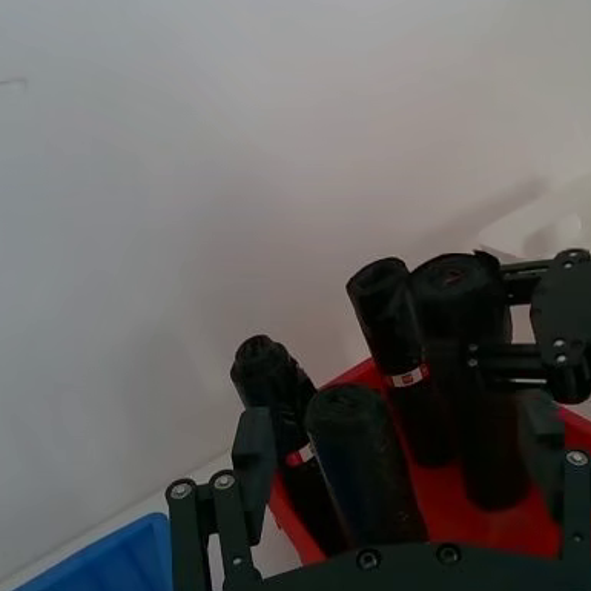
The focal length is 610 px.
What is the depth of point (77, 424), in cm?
47.9
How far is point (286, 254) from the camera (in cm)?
54.0
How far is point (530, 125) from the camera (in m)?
0.64
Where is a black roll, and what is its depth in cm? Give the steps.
Location: (349, 424)
Opposite edges: (328, 481), (403, 454)
Span in the image = √((403 − 328)² + (481 − 454)²) = 80 px
Physical span ≈ 3.8 cm
Depth = focal length × physical span ÷ span in the image = 610 × 3.8 ÷ 80 = 29.0 cm
